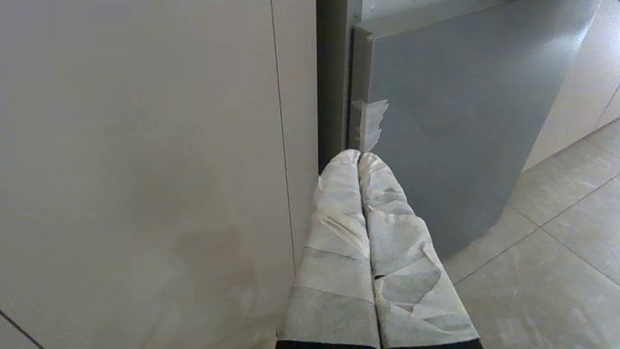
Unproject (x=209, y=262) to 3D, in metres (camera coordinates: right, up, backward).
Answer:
(-0.180, -0.159, -0.701)

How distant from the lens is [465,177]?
90.6 centimetres

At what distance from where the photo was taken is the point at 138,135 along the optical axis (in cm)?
48.7

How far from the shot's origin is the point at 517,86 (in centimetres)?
79.2

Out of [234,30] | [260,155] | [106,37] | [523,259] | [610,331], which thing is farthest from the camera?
[523,259]

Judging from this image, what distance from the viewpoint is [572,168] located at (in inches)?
58.13

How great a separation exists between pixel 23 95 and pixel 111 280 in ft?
1.04

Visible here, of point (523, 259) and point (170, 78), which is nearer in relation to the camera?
point (170, 78)

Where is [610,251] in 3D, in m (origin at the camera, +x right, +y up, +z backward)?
(0.968, -0.248, -1.201)

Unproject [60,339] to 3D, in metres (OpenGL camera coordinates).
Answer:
(-0.396, -0.263, -0.619)

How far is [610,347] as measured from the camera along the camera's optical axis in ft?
3.24

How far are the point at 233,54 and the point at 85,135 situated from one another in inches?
7.74

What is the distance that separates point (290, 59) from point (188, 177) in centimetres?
22.1

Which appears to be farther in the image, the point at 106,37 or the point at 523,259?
the point at 523,259

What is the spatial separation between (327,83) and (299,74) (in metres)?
0.06

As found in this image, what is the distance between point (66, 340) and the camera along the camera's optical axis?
62.7cm

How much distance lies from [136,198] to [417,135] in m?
0.47

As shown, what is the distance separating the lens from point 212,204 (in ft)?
2.04

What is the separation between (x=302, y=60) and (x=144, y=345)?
0.61 meters

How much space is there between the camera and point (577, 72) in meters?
1.12

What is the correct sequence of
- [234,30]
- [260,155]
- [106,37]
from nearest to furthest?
1. [106,37]
2. [234,30]
3. [260,155]

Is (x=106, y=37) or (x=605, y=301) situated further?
(x=605, y=301)

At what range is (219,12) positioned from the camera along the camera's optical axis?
1.483 ft
